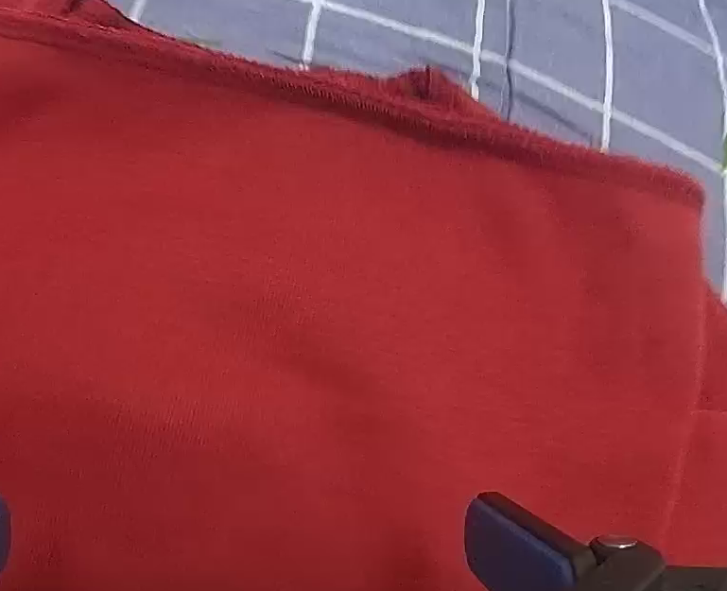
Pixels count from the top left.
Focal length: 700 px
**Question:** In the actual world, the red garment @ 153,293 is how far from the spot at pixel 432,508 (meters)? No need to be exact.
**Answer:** approx 0.12 m

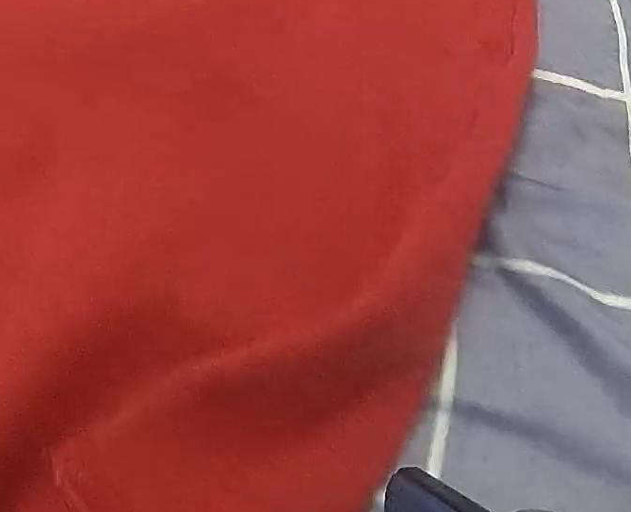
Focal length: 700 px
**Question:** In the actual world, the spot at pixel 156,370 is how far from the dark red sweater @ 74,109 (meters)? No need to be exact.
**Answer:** approx 0.08 m

